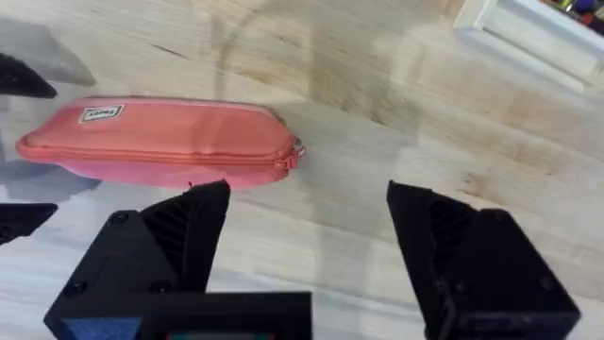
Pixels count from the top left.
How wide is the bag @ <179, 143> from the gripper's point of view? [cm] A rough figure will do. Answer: 8 centimetres
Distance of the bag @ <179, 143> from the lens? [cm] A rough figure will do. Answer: 29 centimetres
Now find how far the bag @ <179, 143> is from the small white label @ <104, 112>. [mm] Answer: 80 millimetres
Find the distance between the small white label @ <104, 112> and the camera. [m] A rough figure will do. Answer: 0.30 metres
